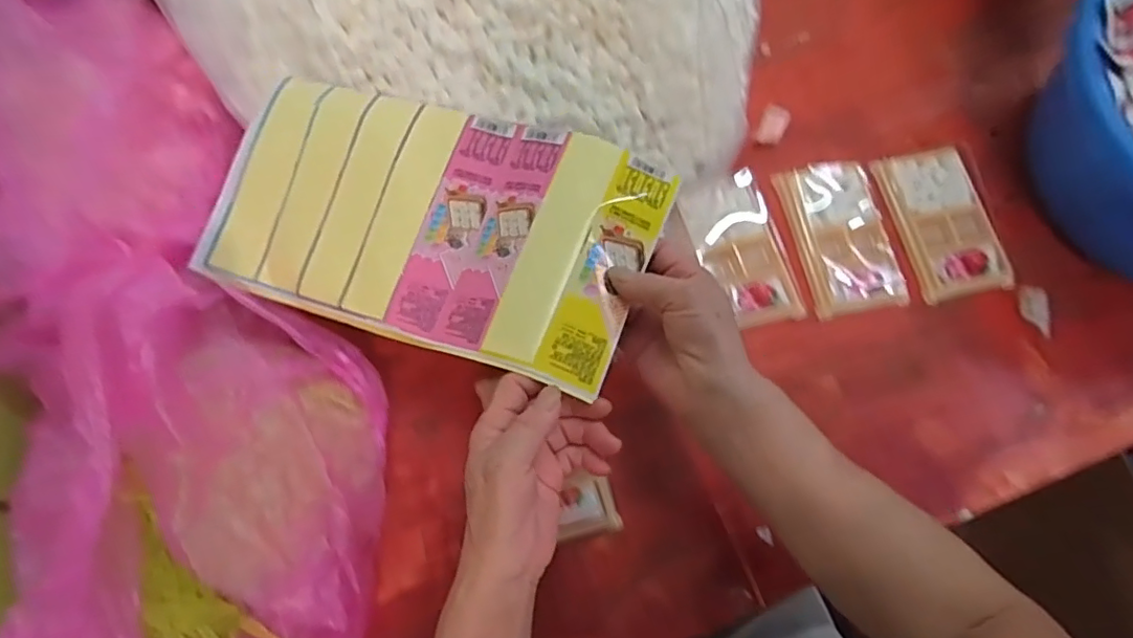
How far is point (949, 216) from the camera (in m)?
0.510
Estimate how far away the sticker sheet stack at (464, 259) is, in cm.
42.1
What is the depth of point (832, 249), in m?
0.504
